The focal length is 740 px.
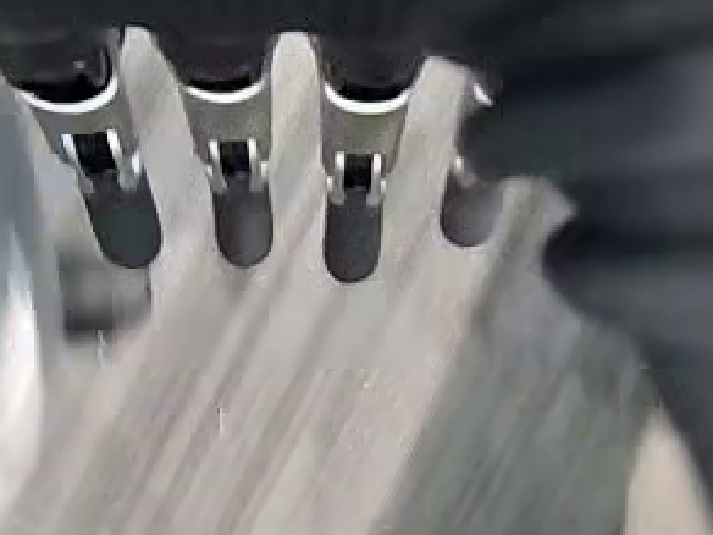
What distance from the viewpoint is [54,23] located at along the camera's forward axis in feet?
0.296

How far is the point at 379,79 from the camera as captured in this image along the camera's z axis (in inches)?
5.68

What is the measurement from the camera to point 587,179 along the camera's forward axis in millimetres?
65

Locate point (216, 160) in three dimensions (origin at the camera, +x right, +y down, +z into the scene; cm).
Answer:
(-3.2, -2.4, 17.0)

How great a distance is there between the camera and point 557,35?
0.205 feet

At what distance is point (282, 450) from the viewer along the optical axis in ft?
1.989

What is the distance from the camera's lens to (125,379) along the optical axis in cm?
58.6

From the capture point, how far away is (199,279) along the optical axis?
24.27 inches

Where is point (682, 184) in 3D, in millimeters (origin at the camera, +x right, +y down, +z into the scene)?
(26, -6, 63)

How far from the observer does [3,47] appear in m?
0.106

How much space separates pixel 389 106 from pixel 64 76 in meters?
0.062

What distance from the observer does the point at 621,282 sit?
2.70 inches

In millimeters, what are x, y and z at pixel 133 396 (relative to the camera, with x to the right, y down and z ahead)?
(-184, 106, 585)
